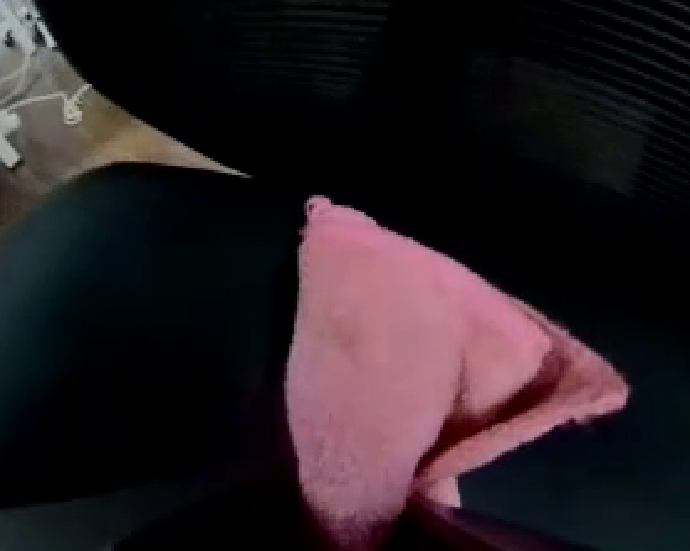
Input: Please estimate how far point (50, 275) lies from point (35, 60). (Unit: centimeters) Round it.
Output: 223
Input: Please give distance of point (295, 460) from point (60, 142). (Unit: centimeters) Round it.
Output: 142
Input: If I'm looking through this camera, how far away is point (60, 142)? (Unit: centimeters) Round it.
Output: 104
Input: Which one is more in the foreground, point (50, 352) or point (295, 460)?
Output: point (295, 460)
